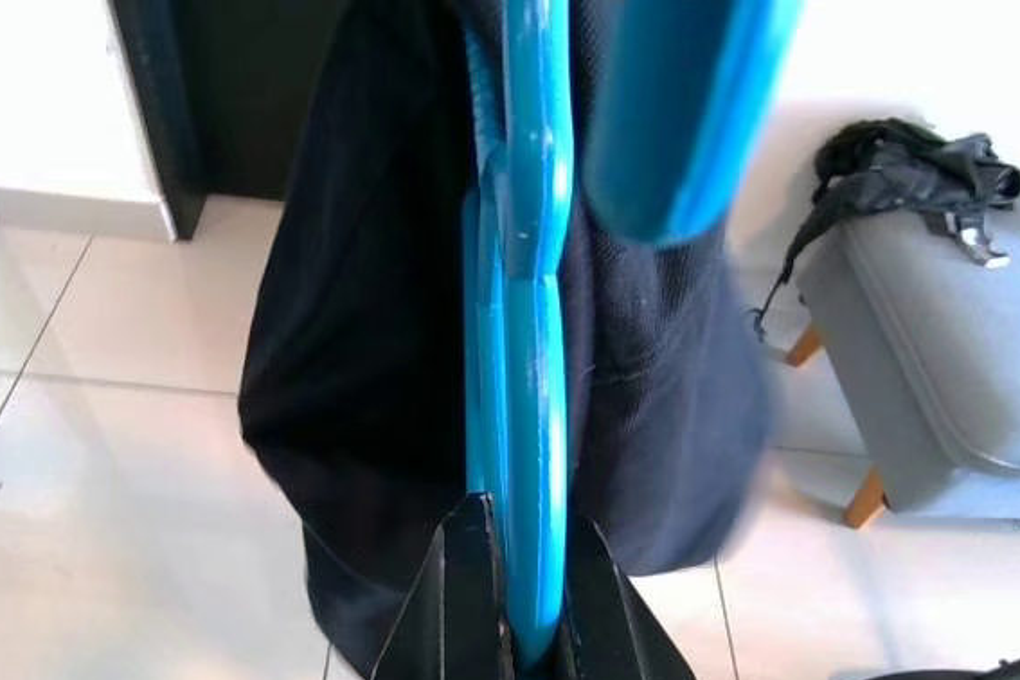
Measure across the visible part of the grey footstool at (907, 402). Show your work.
Actual size ≈ 40.0 cm
Edges: (907, 213), (907, 511)
Size in pixels = 511 - 213 = 298 px
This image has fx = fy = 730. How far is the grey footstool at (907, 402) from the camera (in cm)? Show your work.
Distance from the camera = focal length * actual size / size in pixels = 730 * 40.0 / 298 = 98.0 cm
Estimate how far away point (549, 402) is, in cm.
7.1
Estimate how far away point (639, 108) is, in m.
0.064
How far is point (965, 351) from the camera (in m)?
0.866
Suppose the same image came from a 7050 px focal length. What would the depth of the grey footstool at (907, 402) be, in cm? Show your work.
Distance from the camera = focal length * actual size / size in pixels = 7050 * 40.0 / 298 = 946.3 cm
